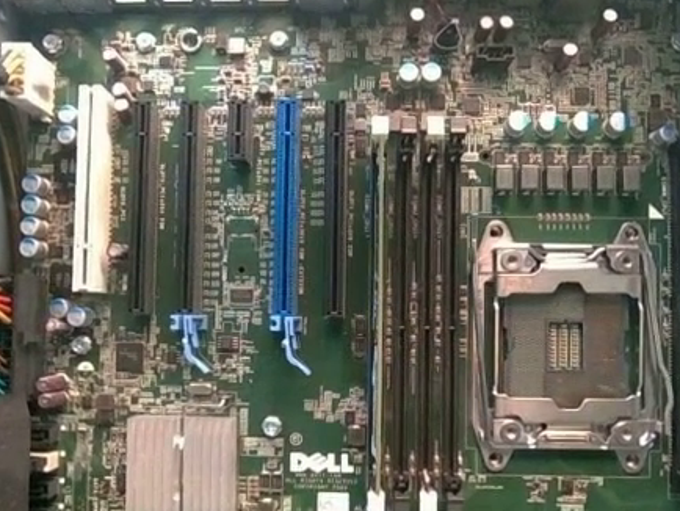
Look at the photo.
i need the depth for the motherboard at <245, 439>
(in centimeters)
25.3 cm

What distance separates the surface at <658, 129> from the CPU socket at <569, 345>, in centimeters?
9.8 cm

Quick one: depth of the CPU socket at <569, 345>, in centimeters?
25.3 cm

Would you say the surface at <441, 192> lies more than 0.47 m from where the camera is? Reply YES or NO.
NO

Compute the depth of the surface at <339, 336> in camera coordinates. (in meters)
0.257 m

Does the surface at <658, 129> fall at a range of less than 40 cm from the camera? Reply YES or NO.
YES

